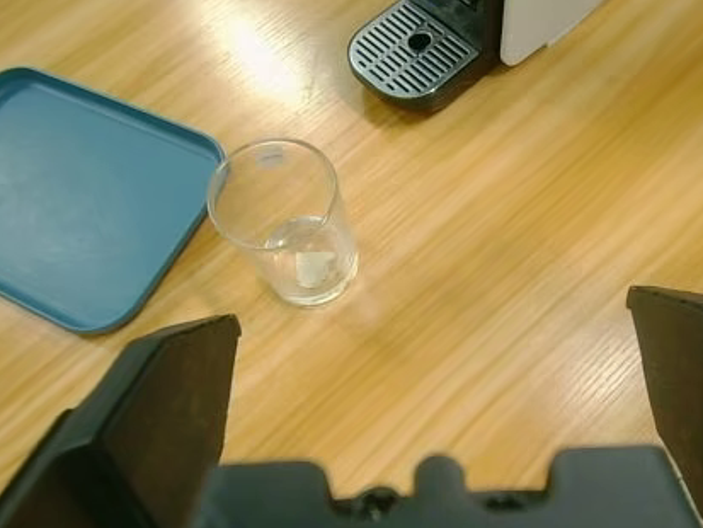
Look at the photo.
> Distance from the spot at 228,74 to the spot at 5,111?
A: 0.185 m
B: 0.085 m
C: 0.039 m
A
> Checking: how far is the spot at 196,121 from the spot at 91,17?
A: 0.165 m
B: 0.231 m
A
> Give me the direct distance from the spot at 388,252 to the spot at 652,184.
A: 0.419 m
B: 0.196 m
B
